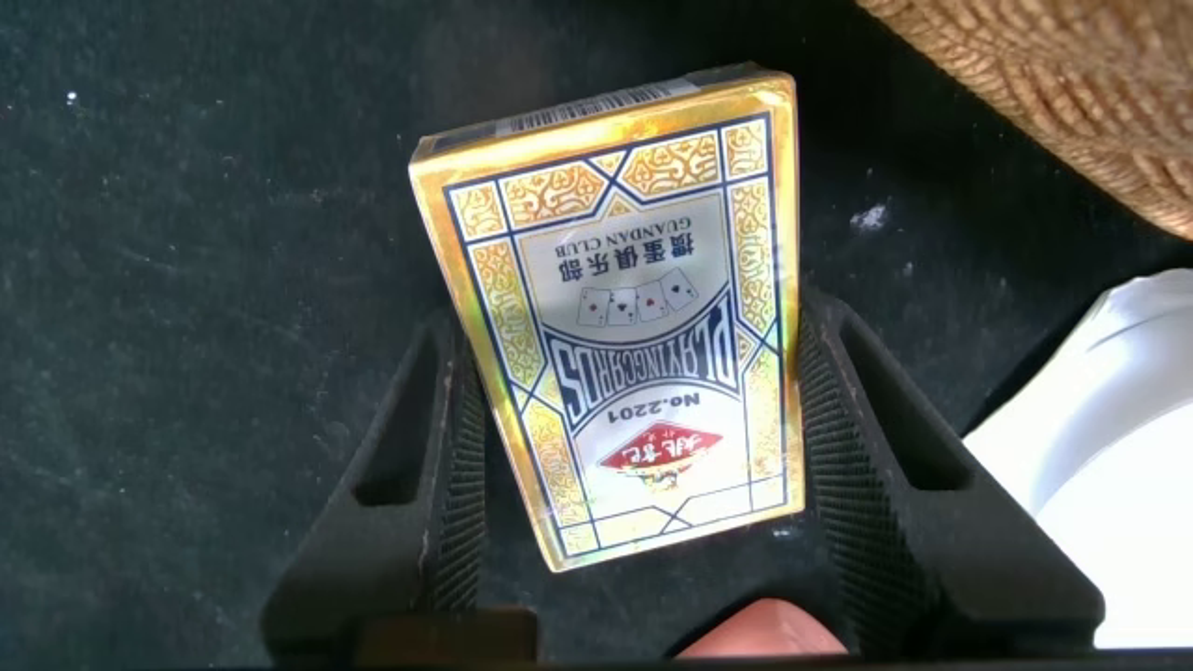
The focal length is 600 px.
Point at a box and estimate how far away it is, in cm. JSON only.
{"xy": [606, 204], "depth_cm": 9.1}
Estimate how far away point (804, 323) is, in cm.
10.5
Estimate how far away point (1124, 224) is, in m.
0.130
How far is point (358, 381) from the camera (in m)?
0.126
